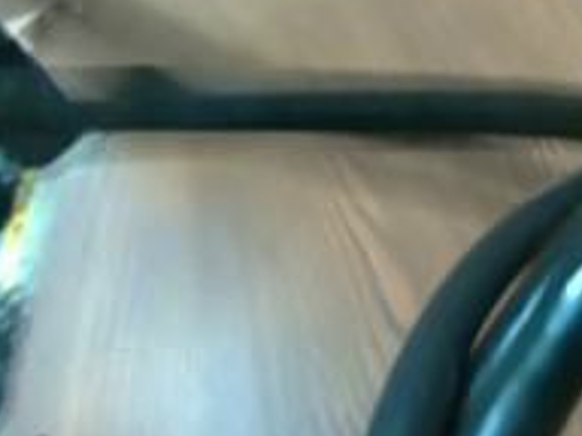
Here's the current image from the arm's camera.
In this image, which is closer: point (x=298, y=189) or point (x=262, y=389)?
point (x=262, y=389)
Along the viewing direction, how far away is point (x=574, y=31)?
~55.4 centimeters
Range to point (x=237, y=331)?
~51.7 centimeters
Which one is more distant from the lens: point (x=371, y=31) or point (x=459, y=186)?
point (x=371, y=31)
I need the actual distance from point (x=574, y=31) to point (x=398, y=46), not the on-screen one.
~14.3 centimeters
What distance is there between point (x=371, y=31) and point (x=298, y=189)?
~16.9 centimeters
